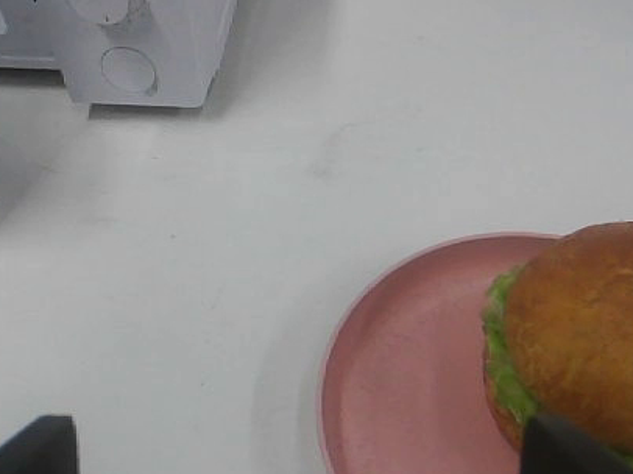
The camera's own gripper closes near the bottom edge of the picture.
- What's the horizontal offset of the burger from the tool tip in this view?
- Right: 131 mm
- find the forward offset of the burger from the fingertips along the gripper's axis
- Approximately 172 mm
